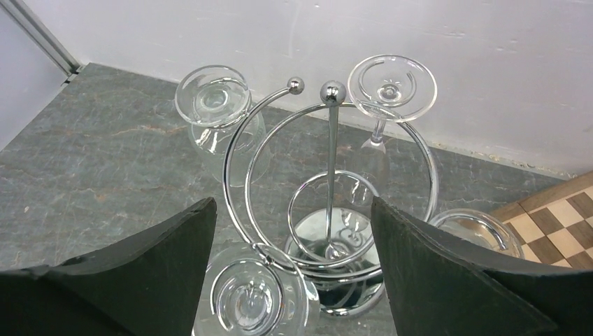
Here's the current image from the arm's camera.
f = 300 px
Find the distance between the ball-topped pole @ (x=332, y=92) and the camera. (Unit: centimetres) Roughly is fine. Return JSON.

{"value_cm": 15}

